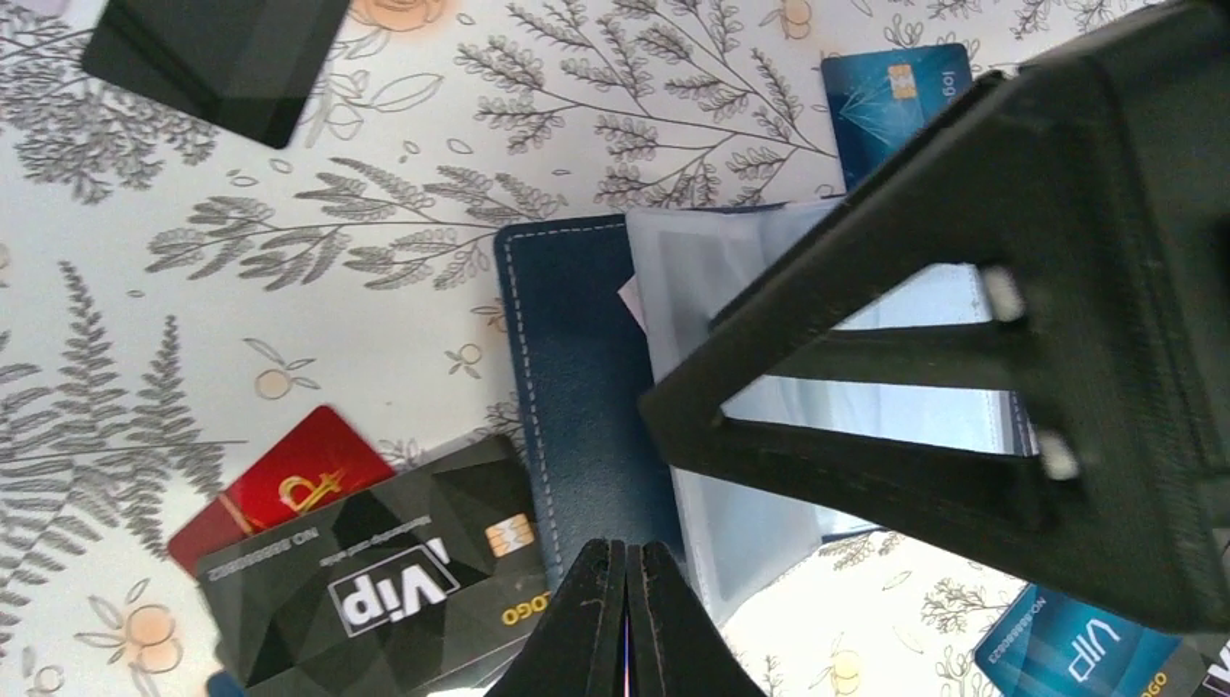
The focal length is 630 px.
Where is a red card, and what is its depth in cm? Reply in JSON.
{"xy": [322, 463], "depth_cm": 16.6}
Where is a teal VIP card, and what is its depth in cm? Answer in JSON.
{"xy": [889, 87], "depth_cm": 20.1}
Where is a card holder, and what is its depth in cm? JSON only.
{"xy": [599, 472], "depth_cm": 16.6}
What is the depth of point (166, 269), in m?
0.162
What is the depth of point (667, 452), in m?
0.120
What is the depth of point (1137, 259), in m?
0.060
